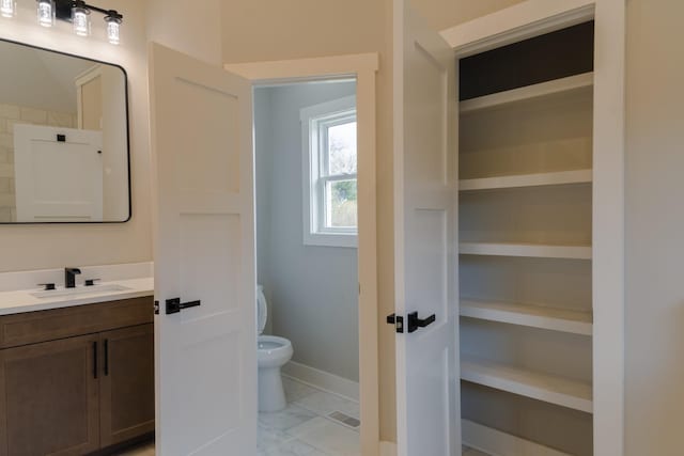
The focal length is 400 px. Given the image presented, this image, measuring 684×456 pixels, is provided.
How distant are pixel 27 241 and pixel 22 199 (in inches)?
9.8

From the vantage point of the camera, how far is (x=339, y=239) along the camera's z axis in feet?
9.68

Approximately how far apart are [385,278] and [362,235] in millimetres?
249

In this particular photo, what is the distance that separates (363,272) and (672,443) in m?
1.32

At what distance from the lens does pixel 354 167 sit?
3.04 metres

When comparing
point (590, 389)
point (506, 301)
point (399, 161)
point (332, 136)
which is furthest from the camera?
point (332, 136)

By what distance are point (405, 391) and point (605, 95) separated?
1.21 metres

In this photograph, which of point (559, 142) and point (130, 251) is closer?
point (559, 142)

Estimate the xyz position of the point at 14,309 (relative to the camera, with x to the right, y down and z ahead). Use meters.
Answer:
(-1.49, 0.37, 1.83)

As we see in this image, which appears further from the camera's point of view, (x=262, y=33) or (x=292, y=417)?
(x=292, y=417)

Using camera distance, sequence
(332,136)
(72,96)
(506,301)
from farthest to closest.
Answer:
(332,136) > (72,96) > (506,301)

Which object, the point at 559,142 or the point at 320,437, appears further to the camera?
the point at 320,437

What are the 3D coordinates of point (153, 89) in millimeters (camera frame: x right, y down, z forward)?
(-774, -570, 1649)

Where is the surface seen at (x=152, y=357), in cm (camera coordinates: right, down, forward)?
(-107, 73, 228)

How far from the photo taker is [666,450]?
4.27 feet

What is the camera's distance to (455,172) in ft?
5.91

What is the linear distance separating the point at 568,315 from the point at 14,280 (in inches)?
114

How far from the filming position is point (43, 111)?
93.4 inches

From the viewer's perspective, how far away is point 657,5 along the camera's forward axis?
1288mm

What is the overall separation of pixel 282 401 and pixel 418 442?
5.21ft

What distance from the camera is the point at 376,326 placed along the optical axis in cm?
209

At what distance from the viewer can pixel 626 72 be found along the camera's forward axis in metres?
1.35

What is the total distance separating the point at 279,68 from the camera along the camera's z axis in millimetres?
2141
